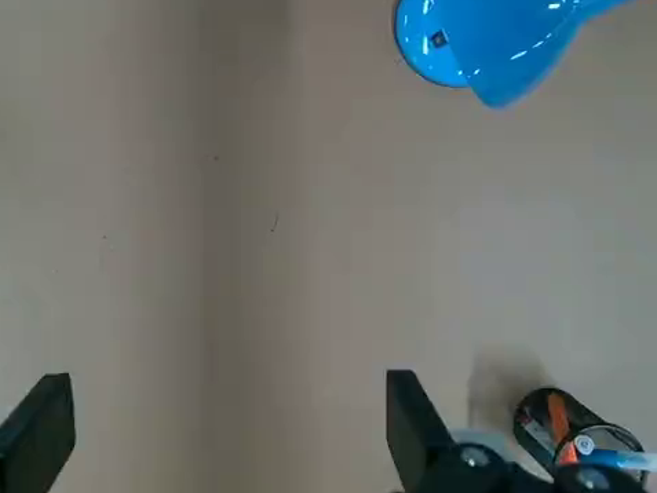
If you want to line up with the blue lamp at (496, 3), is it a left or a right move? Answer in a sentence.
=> Compared with the jaws, the blue lamp at (496, 3) is off to the right.
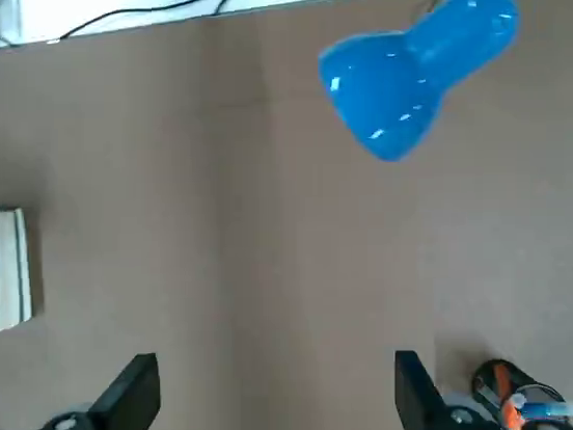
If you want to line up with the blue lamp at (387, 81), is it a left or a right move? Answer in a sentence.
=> Compared with the jaws, the blue lamp at (387, 81) is off to the right.
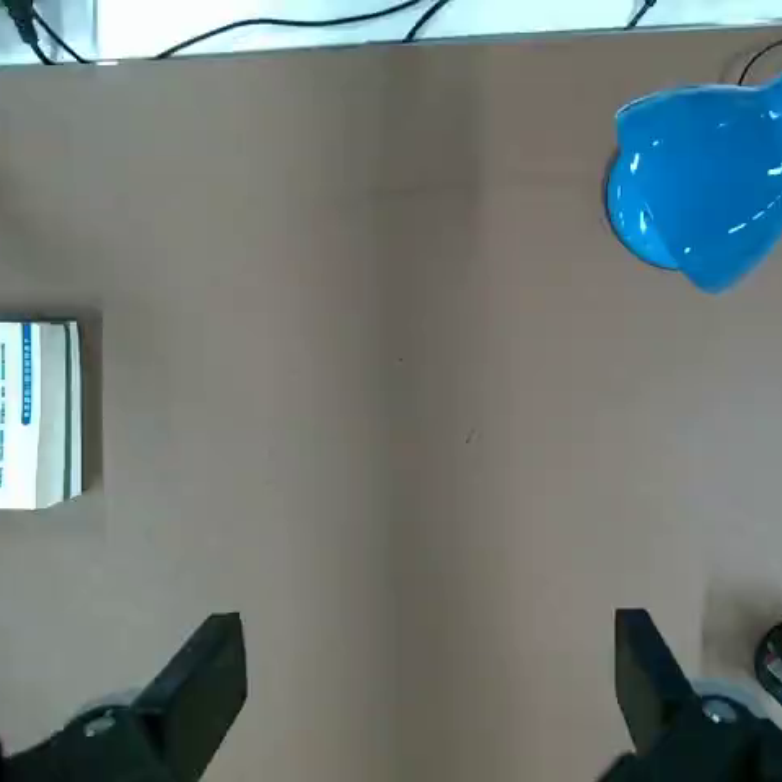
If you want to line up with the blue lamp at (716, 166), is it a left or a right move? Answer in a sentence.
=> Compared with the jaws, the blue lamp at (716, 166) is off to the right.
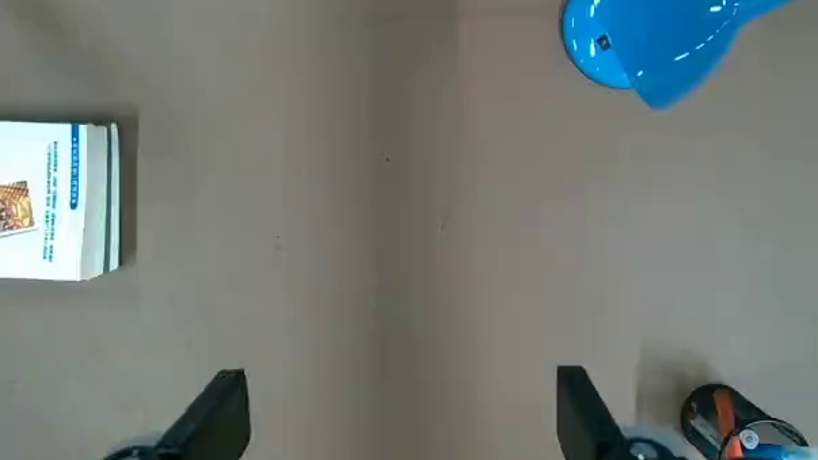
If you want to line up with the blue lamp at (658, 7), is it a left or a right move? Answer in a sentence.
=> Compared with the jaws, the blue lamp at (658, 7) is off to the right.
